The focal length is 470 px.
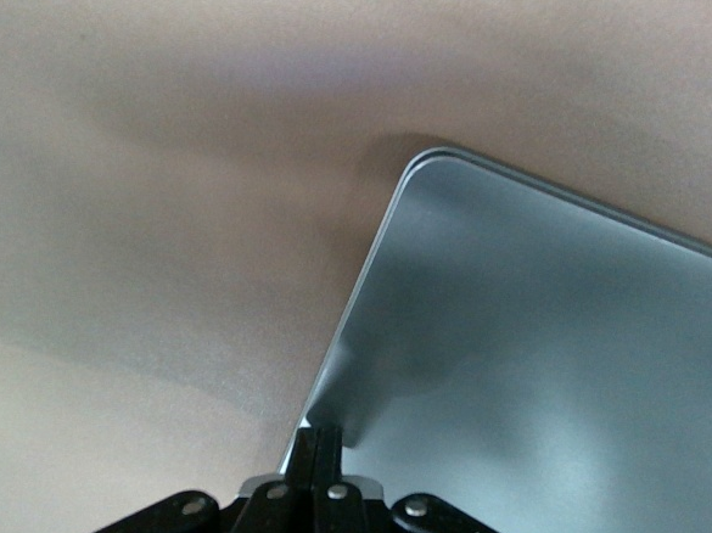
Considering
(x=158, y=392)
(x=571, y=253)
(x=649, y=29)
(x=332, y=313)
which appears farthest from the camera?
(x=158, y=392)

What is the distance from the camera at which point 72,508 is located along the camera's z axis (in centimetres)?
22.3

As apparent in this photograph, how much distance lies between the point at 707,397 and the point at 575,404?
0.038 m

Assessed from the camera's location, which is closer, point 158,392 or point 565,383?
point 565,383

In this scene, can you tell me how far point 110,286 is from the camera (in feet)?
0.491

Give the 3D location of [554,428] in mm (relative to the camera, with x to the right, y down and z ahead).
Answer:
(66, 54, 156)

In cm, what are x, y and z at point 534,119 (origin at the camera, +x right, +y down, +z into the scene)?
(4.2, -3.4, 11.1)

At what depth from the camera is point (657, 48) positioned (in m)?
0.101

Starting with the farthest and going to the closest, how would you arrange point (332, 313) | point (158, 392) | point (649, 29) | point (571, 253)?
point (158, 392) > point (332, 313) > point (571, 253) > point (649, 29)

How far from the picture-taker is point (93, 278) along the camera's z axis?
0.487 ft

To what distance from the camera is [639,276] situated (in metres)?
0.126

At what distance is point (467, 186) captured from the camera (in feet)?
0.386

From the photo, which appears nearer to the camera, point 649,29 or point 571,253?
point 649,29

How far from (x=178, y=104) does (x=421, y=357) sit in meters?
0.099

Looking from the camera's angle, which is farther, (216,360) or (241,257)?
(216,360)

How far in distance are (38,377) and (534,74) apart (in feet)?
0.642

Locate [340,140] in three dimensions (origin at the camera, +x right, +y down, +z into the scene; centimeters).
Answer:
(-0.4, -3.1, 11.8)

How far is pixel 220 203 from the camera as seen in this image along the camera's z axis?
13.0cm

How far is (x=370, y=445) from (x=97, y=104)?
138mm

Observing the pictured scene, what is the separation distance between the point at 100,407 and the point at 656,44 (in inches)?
8.22

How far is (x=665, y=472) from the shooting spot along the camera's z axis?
0.162m

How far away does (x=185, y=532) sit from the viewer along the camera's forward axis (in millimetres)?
100

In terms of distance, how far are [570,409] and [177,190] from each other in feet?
0.452
